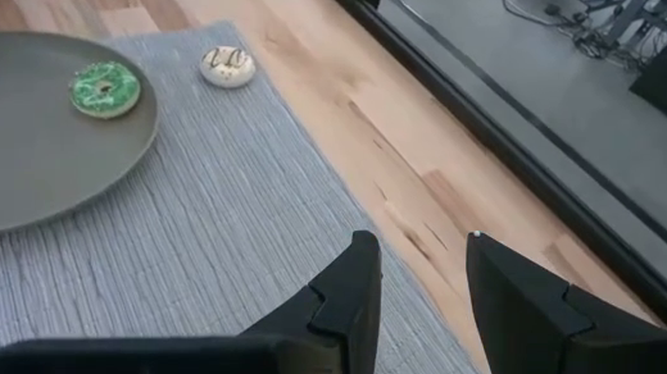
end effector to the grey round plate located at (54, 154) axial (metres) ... 0.19
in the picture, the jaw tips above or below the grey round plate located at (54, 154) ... below
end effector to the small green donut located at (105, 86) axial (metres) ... 0.24
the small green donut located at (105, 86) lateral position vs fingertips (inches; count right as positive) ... -9
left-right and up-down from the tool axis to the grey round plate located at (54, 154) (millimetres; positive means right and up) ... [-252, -35]
